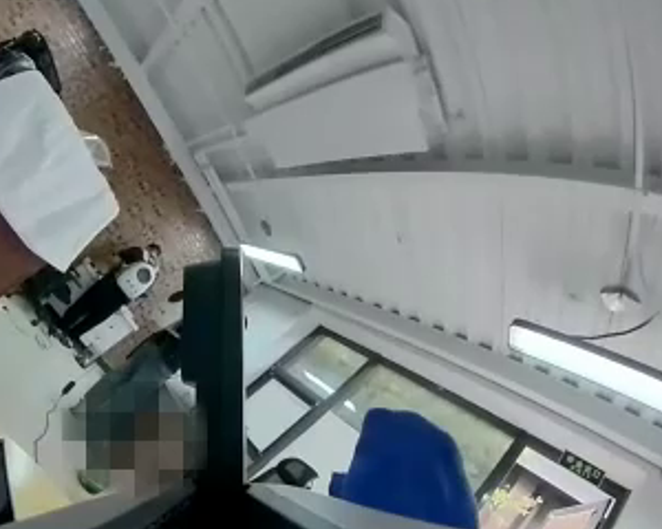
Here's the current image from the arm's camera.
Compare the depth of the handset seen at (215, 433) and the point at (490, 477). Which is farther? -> It would be the point at (490, 477).
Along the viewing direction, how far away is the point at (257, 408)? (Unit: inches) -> Somewhere near 136.0 inches.
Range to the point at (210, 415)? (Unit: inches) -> 3.5 inches from the camera.
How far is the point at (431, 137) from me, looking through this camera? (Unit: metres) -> Its depth is about 1.951 metres.
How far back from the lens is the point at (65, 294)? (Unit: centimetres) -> I'd estimate 268.6 centimetres.
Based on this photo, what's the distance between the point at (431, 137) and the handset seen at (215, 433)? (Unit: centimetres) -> That's roughly 210.6 centimetres.
